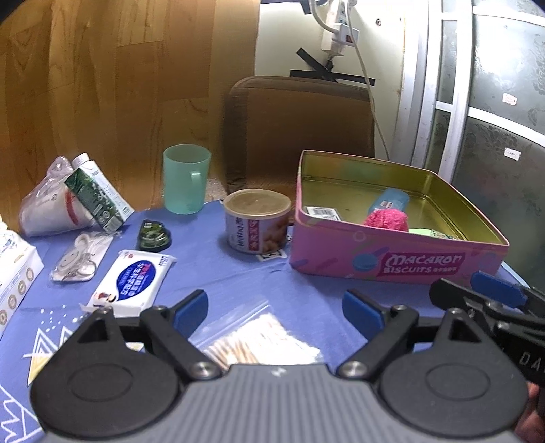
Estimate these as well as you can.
what is distance between the pink fluffy cloth near (x=387, y=219) and the blue cloth near (x=221, y=269)
Measure in inches.
=> 8.1 inches
Point (x=180, y=279) — depth, in inches?
=> 10.3 inches
does the blue cloth near (x=221, y=269) exceed 14 inches in distance from the camera
Yes or no?
=> no
What depth does the camera see point (x=488, y=211) at, in inches?
=> 16.5 inches
Give me the depth of the pink fluffy cloth near (x=387, y=219). Measure in inches.
=> 11.5 inches
Is the open pink biscuit tin near (x=395, y=262) at less than 20 inches from the camera? Yes or no?
=> yes
between point (x=352, y=63) and point (x=149, y=120) which is further from camera
=> point (x=352, y=63)
